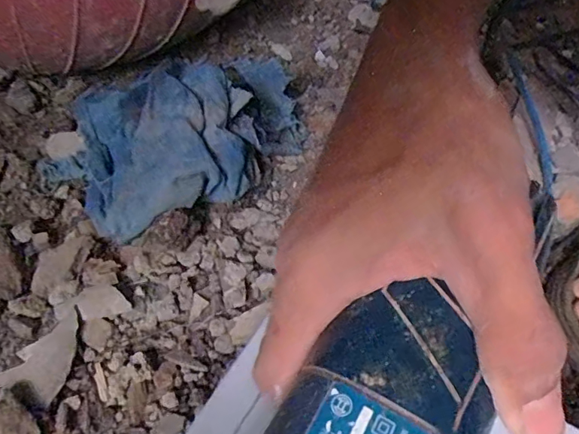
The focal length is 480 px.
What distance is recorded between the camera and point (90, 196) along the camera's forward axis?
40.5cm

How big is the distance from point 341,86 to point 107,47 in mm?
262

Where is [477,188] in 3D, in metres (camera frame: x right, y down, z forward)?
(0.056, -0.009, 0.142)

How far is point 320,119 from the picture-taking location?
1.721 feet

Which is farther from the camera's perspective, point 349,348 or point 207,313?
point 207,313

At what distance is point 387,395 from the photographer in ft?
0.464

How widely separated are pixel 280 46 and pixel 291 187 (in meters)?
0.254

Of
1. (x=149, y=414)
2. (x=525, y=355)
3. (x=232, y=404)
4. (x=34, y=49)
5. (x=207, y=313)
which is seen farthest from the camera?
(x=34, y=49)

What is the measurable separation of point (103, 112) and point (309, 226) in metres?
0.349

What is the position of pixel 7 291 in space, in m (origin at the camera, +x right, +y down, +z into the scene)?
(-0.217, 0.057, 0.366)

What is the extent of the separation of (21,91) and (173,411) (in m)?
0.411

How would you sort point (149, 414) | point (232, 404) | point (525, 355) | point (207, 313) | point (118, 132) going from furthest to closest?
1. point (118, 132)
2. point (207, 313)
3. point (149, 414)
4. point (232, 404)
5. point (525, 355)

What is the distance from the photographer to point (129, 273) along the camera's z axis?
1.249 feet

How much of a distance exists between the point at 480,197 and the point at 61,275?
333mm

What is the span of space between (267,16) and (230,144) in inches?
13.20

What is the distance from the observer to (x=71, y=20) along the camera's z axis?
42.7 cm

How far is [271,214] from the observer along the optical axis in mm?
421

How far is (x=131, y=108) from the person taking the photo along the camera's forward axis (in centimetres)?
40.9

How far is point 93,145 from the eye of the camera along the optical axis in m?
0.424

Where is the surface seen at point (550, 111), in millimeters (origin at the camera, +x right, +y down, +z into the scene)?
(299, -121, 547)

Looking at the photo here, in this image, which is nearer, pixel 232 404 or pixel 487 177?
pixel 487 177

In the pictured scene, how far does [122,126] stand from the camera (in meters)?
0.402

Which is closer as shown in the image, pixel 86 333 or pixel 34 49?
pixel 86 333
